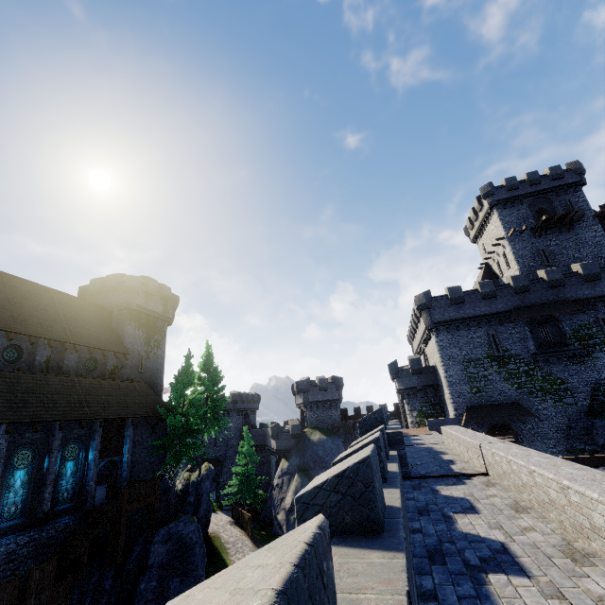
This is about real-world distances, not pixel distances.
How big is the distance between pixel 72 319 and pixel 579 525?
108 feet

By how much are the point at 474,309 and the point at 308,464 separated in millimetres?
27053

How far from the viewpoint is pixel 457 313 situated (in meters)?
31.5

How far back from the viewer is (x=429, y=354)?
121ft

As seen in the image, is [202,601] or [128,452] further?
[128,452]

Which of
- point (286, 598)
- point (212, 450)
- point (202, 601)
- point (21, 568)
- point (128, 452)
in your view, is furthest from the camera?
point (212, 450)

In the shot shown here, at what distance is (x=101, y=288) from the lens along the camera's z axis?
32719 millimetres

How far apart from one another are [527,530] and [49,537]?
24.6 metres

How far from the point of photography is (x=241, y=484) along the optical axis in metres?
37.2

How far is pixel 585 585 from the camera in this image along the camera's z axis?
14.2 ft

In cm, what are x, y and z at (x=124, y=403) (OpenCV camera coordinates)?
(-1505, 850, 2555)

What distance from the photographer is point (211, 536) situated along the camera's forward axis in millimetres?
31047

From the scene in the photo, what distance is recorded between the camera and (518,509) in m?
7.40

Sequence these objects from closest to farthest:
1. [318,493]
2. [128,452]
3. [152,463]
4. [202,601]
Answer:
[202,601] → [318,493] → [128,452] → [152,463]

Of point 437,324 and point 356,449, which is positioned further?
point 437,324

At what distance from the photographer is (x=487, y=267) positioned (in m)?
44.9

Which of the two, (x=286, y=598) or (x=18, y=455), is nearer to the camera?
(x=286, y=598)

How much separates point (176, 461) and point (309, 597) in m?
28.0

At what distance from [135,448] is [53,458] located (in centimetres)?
718

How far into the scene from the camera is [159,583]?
2086 cm

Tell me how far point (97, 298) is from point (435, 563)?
1452 inches

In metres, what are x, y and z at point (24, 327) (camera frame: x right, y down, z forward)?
(-19.99, 1.80, 21.72)

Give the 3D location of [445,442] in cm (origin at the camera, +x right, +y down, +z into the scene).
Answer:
(920, 901, 1942)
